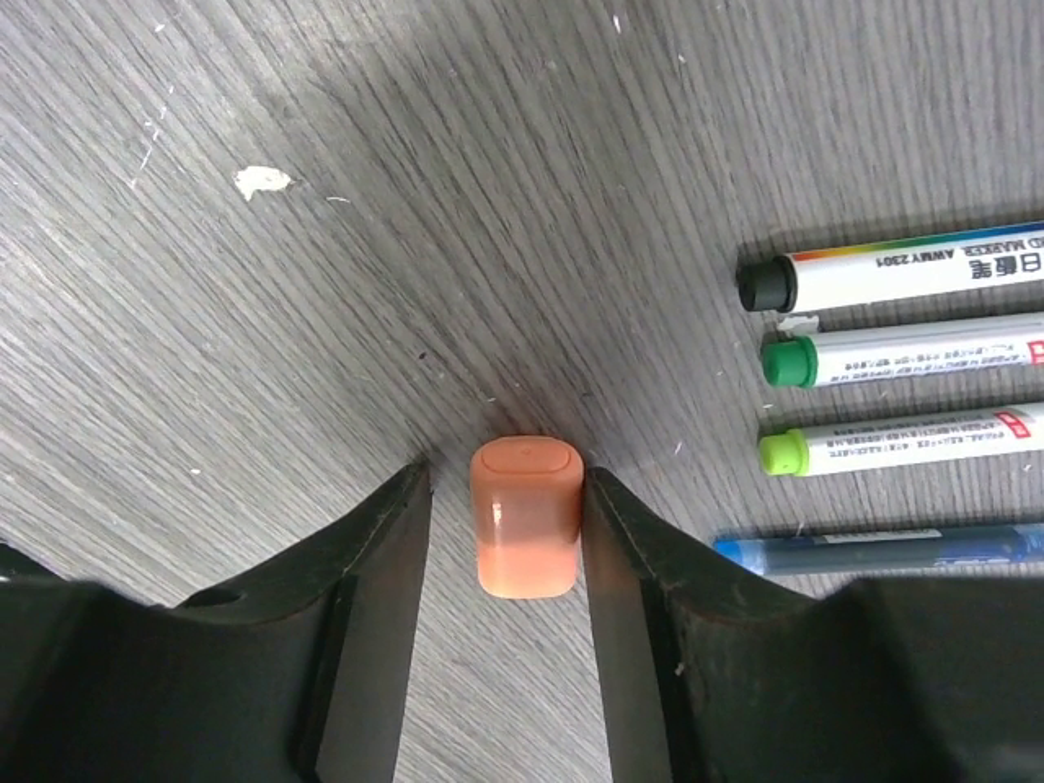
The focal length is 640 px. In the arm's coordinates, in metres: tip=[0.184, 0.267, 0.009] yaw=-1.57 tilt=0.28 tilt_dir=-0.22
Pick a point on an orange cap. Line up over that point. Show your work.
Orange cap: at (527, 480)
Where the gripper would land: (503, 475)
Error right in the picture ~ 0.004 m
Error up in the picture ~ 0.012 m
Picture right, in the arm's axes = (cos(yaw), sin(yaw)) = (cos(-1.57), sin(-1.57)) = (0.001, -1.000)
Picture up, in the arm's axes = (-sin(yaw), cos(yaw)) = (1.000, 0.001)
Move = error right * picture right + error up * picture up = 0.004 * (0.001, -1.000) + 0.012 * (1.000, 0.001) = (0.012, -0.004) m
New position = tip + move = (0.184, 0.267) + (0.012, -0.004) = (0.196, 0.263) m
Distance to move = sqrt(0.012**2 + (-0.004)**2) = 0.013 m
Lined up already (within 0.02 m)? 0.013 < 0.02, so yes
